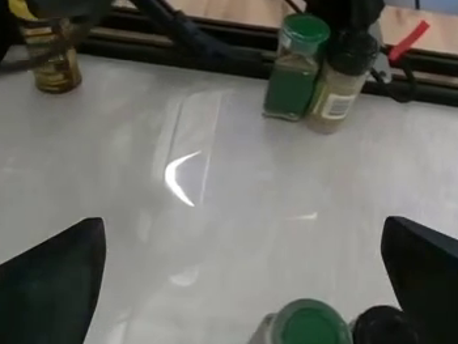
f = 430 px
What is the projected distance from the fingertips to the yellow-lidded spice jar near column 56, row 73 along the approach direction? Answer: 34.5 cm.
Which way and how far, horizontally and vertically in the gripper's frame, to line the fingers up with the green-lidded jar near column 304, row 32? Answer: Right 7.1 cm / up 3.7 cm.
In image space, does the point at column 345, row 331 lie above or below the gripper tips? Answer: Below.
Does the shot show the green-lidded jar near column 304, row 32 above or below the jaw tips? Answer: Above.
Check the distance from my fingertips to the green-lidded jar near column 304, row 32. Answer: 32.1 cm.
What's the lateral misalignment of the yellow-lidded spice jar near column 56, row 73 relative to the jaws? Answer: Left 17.0 cm.
